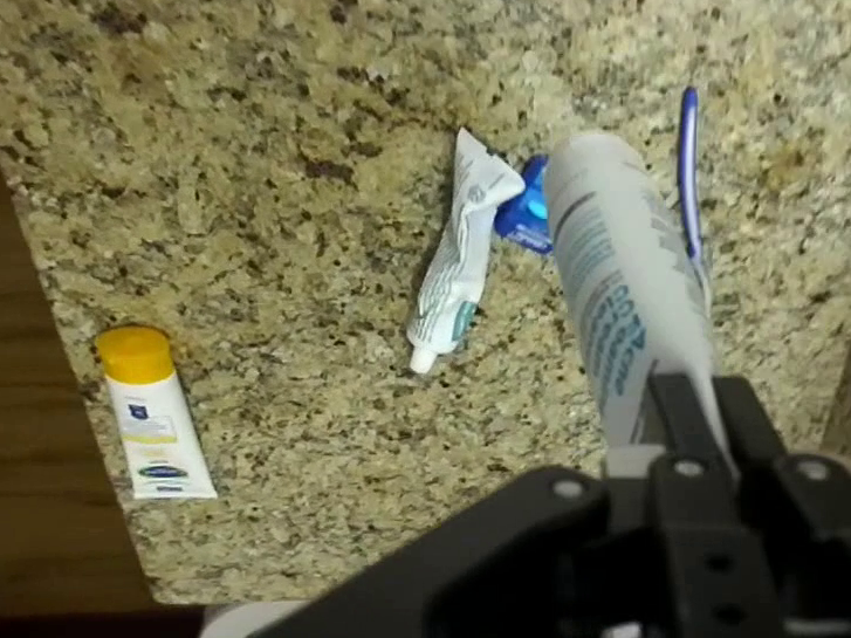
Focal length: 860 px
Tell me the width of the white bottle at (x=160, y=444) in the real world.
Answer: about 46 mm
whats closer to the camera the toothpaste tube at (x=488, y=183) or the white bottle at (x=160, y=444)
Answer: the toothpaste tube
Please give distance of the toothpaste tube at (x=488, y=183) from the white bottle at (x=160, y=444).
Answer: about 306 mm
